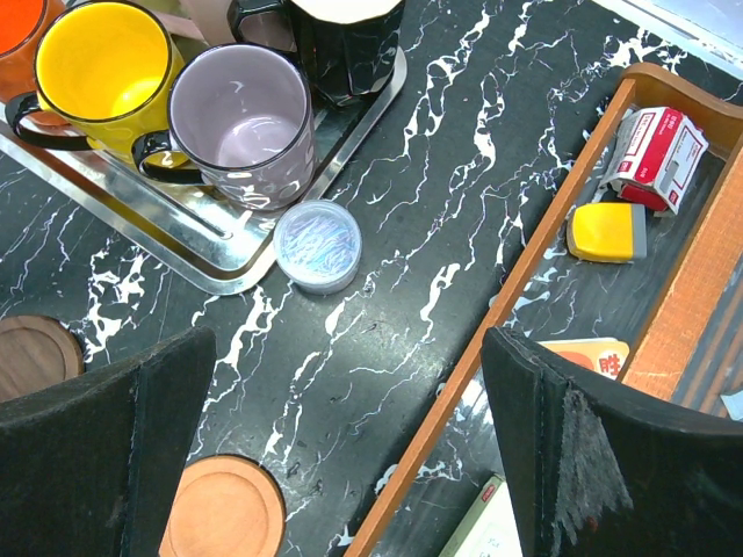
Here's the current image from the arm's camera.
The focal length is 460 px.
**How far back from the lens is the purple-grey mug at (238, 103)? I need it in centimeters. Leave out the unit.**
33.8

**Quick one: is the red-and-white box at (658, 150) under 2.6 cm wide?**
No.

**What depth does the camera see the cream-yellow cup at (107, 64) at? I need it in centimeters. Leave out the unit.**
33.3

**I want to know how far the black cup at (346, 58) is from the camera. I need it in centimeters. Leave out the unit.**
30.3

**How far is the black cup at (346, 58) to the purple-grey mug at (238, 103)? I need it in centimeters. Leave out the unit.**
9.1

